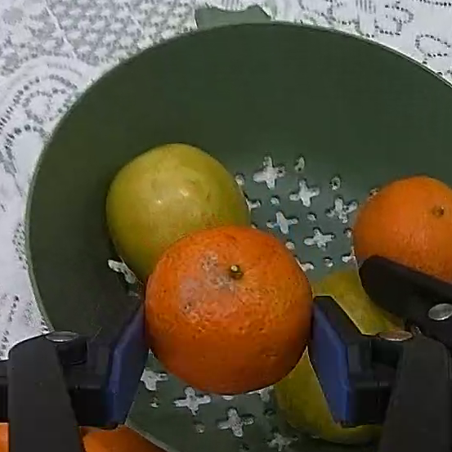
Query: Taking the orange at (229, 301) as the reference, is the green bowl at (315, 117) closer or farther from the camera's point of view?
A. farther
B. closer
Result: A
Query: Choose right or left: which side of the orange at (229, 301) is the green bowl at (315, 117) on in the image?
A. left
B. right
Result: B
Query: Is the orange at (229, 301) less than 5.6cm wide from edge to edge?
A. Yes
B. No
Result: A
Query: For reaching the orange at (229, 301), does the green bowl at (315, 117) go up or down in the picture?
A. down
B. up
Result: A
